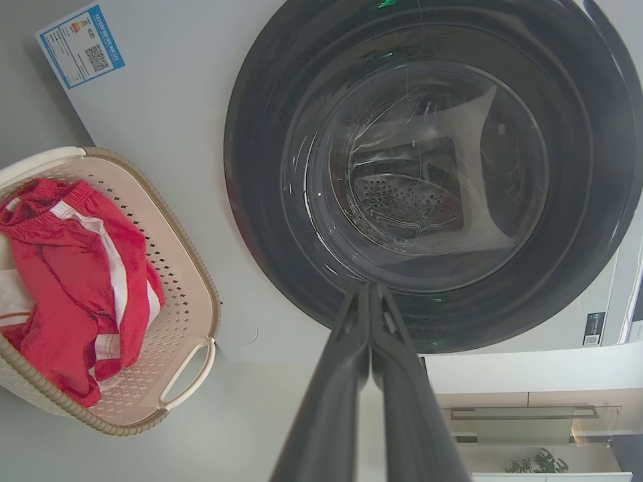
### Which is at less depth: pixel [185, 49] or pixel [446, 238]? Use a full sentence.
Comparing pixel [185, 49] and pixel [446, 238], the smaller distance from the camera belongs to pixel [185, 49].

### How much distance separates the camera from the door at [256, 200]? Use a full sentence.
The camera sees the door at [256, 200] at a depth of 15.3 inches.

### From this vantage point, how far off is pixel [155, 294]? Use a full sentence.
Pixel [155, 294] lies at roughly 17.5 inches from the camera.

### From this vantage point, how far off is pixel [526, 285]? Use a full sentence.
Pixel [526, 285] appears at a camera distance of 14.1 inches.

### Let me know the depth of pixel [477, 175]. Use a full sentence.
The photo places pixel [477, 175] at a depth of 15.1 inches.

